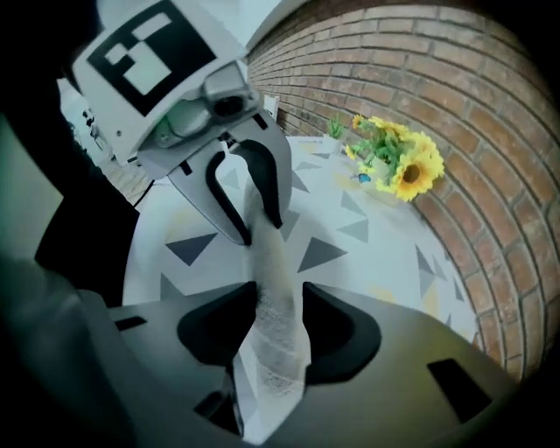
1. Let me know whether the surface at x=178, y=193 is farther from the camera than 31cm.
No.
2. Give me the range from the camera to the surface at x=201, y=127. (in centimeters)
Its depth is about 6.6cm.
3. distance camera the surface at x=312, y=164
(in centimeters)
The surface at x=312, y=164 sits about 32.3cm away.
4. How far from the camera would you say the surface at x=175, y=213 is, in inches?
Close to 7.6in.
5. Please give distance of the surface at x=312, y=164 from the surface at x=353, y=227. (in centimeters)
Estimated: 20.0cm.
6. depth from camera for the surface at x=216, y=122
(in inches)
Roughly 2.8in.
